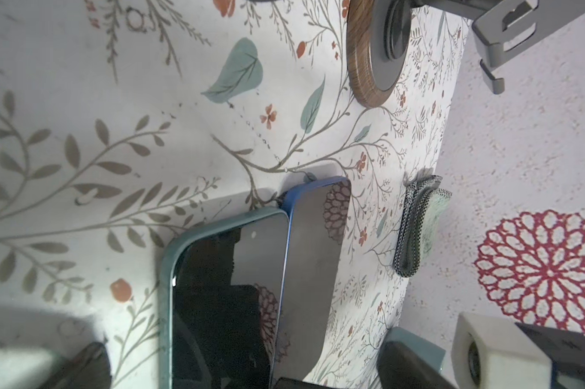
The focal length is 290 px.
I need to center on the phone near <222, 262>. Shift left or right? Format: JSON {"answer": "left"}
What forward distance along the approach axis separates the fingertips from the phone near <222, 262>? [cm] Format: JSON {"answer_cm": 2.7}
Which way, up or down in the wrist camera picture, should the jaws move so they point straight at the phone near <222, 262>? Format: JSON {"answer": "up"}
